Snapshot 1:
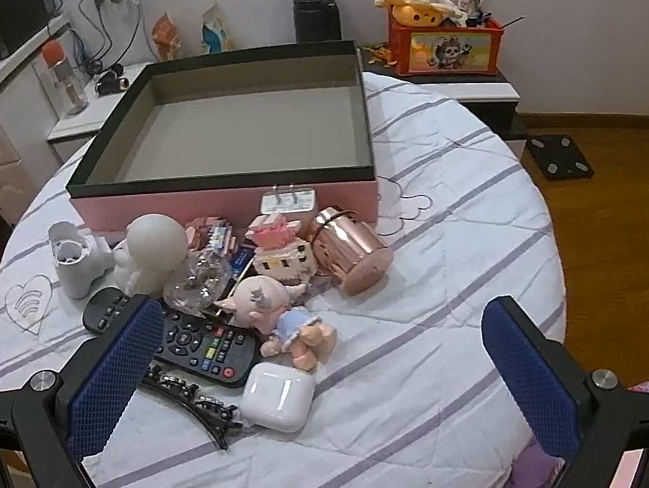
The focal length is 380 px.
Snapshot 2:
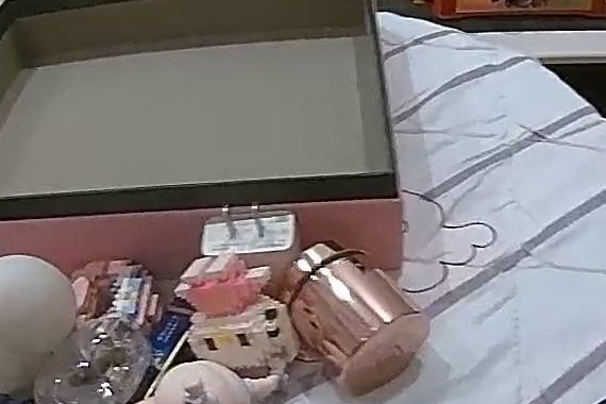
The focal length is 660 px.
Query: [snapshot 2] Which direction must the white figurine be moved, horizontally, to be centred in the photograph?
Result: right
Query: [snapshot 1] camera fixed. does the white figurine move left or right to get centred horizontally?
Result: right
